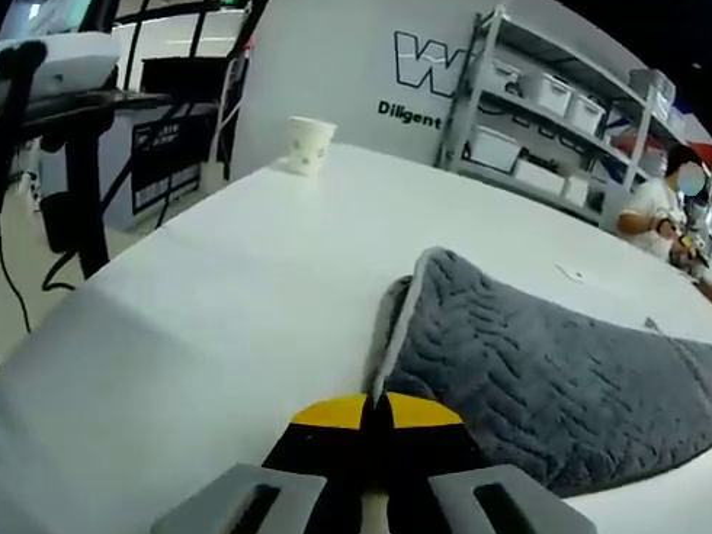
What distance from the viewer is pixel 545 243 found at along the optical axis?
45.4cm

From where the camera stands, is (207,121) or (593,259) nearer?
(593,259)

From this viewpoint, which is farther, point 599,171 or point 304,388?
point 599,171

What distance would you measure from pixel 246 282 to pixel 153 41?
13.580 feet

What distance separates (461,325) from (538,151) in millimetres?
2843

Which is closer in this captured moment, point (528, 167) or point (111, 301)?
point (111, 301)

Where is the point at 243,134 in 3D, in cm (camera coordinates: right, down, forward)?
(-98.1, -113.0, 235.2)

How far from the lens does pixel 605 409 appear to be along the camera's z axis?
0.119 meters

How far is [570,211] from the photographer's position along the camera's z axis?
2.368 meters

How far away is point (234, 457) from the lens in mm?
94

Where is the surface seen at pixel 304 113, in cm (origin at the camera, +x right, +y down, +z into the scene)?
(-43.9, -125.8, 229.9)

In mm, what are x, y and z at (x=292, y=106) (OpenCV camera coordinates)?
(-537, -1317, 2265)

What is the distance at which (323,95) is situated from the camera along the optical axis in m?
2.224

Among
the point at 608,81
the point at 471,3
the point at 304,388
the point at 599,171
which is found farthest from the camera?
the point at 599,171

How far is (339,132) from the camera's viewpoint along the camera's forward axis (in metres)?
2.387

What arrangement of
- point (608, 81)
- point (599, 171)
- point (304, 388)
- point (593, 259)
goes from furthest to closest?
point (599, 171)
point (608, 81)
point (593, 259)
point (304, 388)

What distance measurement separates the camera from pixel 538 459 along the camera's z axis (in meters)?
0.094

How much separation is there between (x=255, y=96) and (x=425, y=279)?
2.618 meters

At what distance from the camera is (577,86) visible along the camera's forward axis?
1907 mm

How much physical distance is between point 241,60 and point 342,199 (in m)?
2.222

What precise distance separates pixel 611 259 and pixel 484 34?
2.261 metres

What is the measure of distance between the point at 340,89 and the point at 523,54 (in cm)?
161.7

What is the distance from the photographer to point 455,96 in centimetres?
214.4
